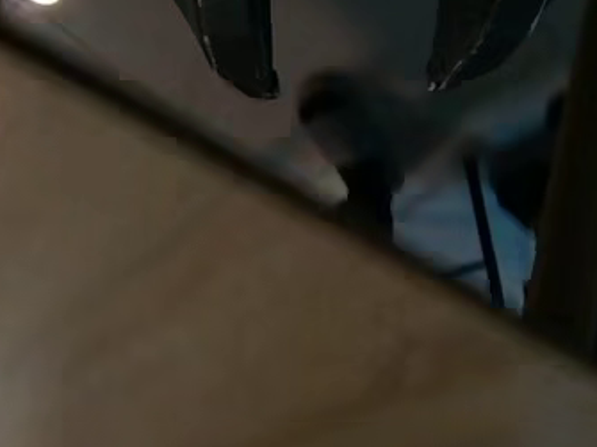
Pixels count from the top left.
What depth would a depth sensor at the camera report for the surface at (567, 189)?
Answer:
Roughly 45.3cm from the viewpoint.
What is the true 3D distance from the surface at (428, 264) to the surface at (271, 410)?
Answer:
roughly 11.4cm
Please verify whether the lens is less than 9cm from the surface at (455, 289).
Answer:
no
